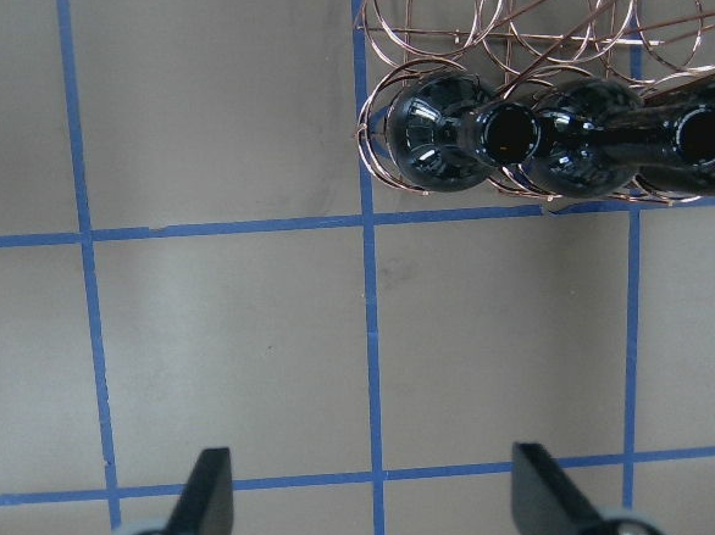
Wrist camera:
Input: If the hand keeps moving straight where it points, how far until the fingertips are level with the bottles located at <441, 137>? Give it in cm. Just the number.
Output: 16.4
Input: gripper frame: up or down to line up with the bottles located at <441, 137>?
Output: up
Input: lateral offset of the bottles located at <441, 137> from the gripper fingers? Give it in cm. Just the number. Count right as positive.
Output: 5.1
